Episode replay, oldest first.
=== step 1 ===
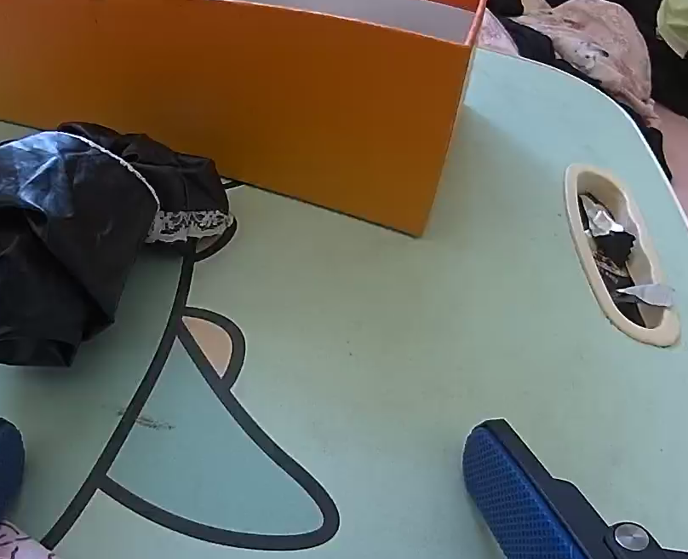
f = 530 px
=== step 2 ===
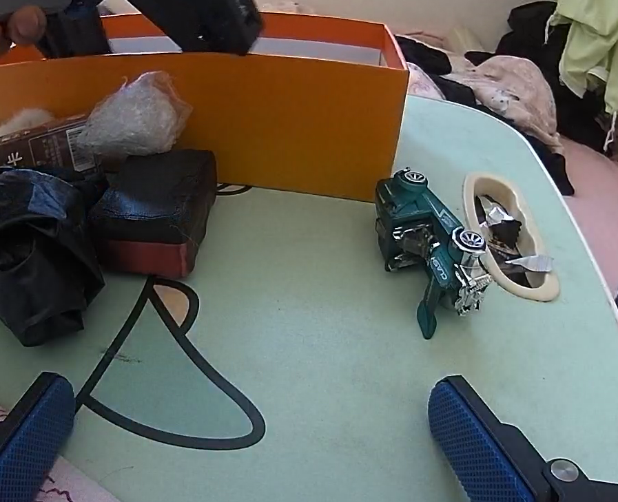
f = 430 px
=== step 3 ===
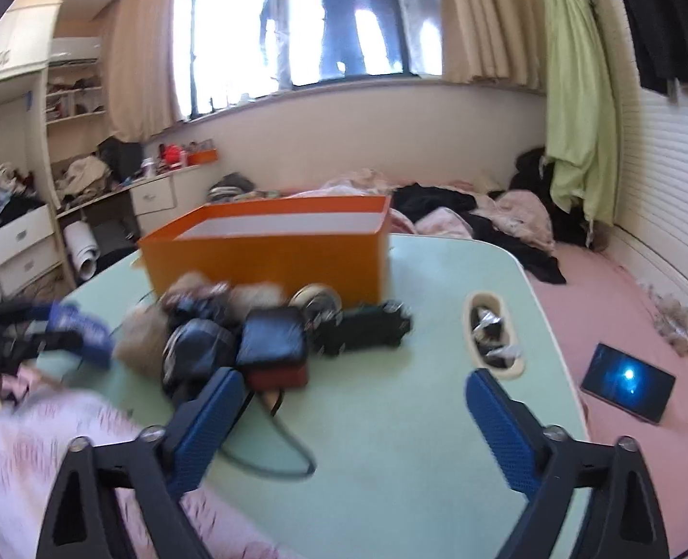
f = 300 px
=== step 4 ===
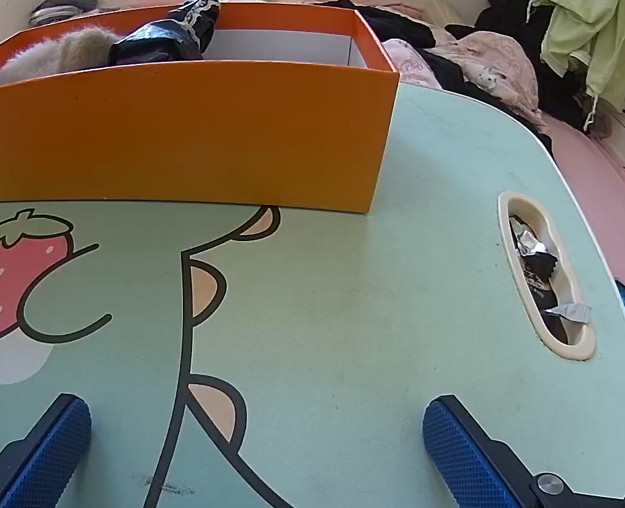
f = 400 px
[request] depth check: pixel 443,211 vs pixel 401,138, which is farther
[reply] Pixel 401,138.
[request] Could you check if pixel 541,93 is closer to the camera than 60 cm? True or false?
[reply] False.
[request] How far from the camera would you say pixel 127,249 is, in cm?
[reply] 15.3 cm.
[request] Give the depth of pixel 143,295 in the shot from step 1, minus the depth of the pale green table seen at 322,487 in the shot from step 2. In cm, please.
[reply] 4.4 cm.
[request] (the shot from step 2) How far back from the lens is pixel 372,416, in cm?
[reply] 11.5 cm.
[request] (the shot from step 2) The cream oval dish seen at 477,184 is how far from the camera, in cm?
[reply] 23.0 cm.
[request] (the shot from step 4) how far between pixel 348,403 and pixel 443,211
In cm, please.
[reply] 11.4 cm.
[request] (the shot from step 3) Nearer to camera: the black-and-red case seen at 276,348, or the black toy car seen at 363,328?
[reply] The black-and-red case.
